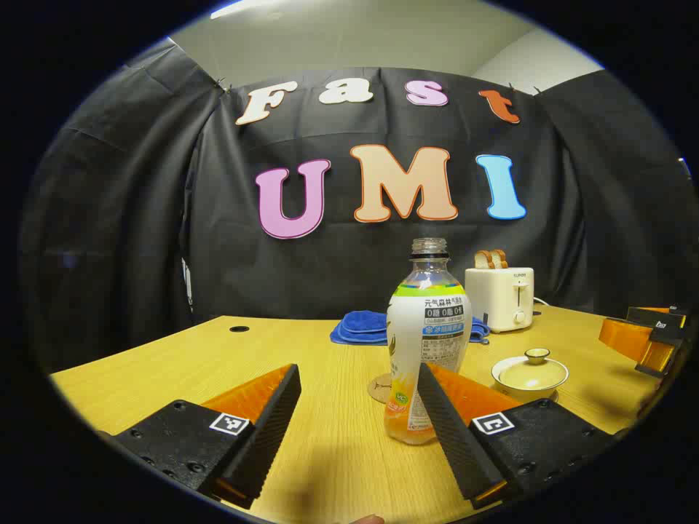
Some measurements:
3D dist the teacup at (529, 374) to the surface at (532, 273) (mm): 319
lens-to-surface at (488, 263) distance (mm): 476
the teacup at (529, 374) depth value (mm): 183
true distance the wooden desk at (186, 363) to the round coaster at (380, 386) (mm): 303
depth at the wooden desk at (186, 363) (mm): 271
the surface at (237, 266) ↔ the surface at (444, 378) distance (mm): 736
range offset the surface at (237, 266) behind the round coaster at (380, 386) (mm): 460
